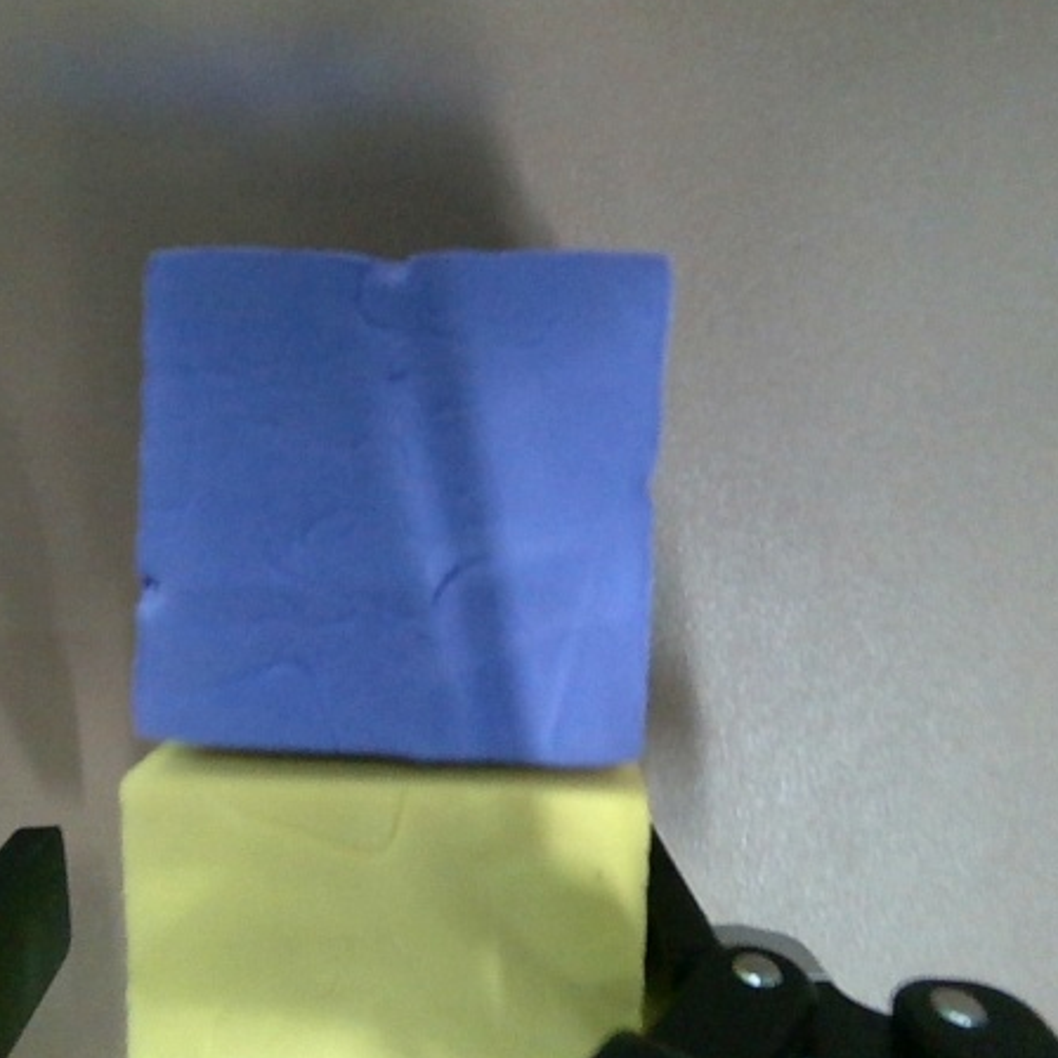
### The purple block at 400,452 — depth?
roughly 10.3 cm

### Please give distance of the purple block at 400,452 from the yellow block at 331,912.
roughly 5.3 cm

### Not the length, the width: how wide is the purple block at 400,452?
roughly 5.8 cm

